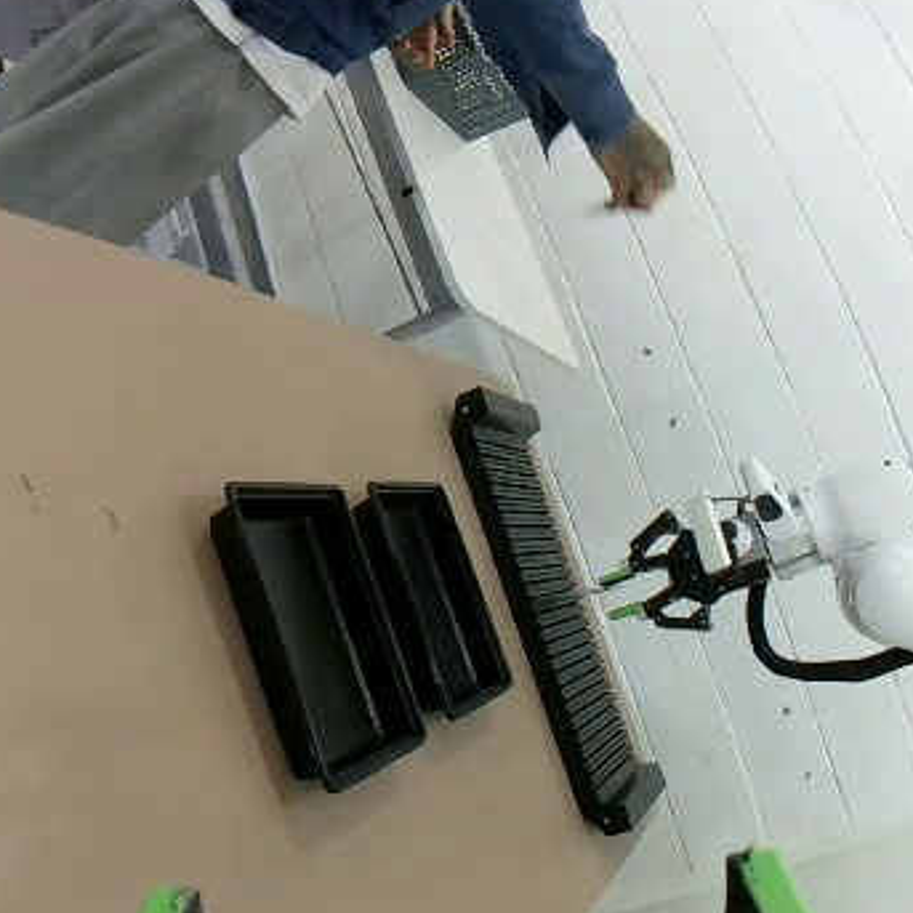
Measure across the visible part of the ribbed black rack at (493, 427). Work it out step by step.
Real size ≈ 47.8 cm
Edges: (481, 390), (632, 825)
Size in the image = √((632 − 481)² + (825 − 390)²) = 460 px
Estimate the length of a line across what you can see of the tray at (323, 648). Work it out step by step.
Real size ≈ 19.0 cm
Edges: (266, 484), (367, 776)
Size in the image = √((367 − 266)² + (776 − 484)²) = 309 px
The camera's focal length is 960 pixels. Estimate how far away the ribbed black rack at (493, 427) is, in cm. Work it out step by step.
Depth = focal length × real size / size in the image = 960 × 47.8 / 460 = 99.8 cm
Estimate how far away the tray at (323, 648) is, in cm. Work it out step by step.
Depth = focal length × real size / size in the image = 960 × 19.0 / 309 = 59.0 cm
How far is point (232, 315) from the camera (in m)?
0.66
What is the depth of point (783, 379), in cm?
203.4
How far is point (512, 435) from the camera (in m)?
1.07
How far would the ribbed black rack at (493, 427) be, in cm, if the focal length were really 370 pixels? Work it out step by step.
Depth = focal length × real size / size in the image = 370 × 47.8 / 460 = 38.4 cm
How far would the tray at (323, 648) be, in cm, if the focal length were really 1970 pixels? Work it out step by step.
Depth = focal length × real size / size in the image = 1970 × 19.0 / 309 = 121.1 cm
